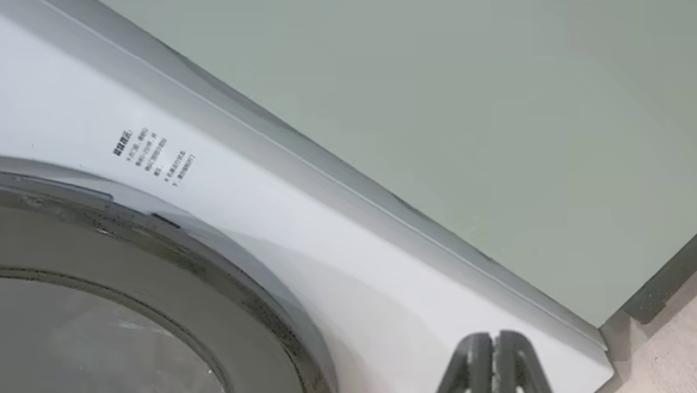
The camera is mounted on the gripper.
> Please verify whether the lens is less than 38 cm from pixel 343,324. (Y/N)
N
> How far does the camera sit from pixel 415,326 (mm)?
558 mm
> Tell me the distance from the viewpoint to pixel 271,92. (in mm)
479 mm
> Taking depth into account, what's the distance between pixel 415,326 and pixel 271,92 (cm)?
24.4 cm
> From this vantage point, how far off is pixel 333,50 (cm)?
46.6 cm
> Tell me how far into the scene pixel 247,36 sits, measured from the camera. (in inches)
18.2 in
